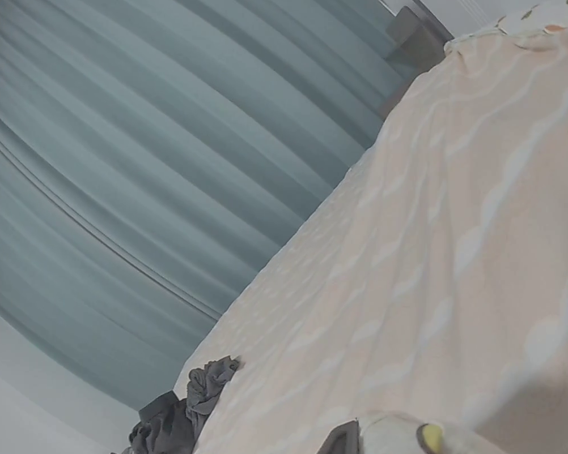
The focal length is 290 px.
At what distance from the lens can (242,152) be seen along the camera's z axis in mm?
1335

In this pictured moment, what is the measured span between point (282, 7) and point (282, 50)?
0.641ft

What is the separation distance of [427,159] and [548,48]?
6.17 inches

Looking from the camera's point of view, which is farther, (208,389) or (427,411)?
(208,389)

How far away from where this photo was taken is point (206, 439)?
54.0 cm

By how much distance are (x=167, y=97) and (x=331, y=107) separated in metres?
0.731

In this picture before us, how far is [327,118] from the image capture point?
123.4 cm

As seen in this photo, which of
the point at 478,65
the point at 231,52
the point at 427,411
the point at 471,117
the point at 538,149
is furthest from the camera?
the point at 231,52

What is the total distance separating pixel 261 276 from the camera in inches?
45.13

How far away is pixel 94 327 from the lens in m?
1.925

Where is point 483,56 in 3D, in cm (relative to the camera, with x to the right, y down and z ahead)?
(23.0, -22.2, 28.5)

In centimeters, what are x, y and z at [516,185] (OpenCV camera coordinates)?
(12.0, -2.7, 12.4)

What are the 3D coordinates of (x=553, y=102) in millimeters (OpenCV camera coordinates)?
(149, -81, 120)

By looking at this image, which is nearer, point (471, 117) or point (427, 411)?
point (427, 411)

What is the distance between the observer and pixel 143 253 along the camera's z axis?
1.609 metres

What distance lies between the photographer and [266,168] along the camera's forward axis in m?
1.346

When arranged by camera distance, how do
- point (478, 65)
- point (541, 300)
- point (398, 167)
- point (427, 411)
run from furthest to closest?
point (398, 167) > point (478, 65) > point (427, 411) > point (541, 300)

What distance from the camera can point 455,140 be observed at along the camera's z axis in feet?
0.688

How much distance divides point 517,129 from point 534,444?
17.3cm

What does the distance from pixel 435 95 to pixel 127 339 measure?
2.259m

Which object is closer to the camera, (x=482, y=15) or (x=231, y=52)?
(x=482, y=15)

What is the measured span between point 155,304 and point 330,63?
161.4 centimetres

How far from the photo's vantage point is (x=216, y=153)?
135.0 centimetres
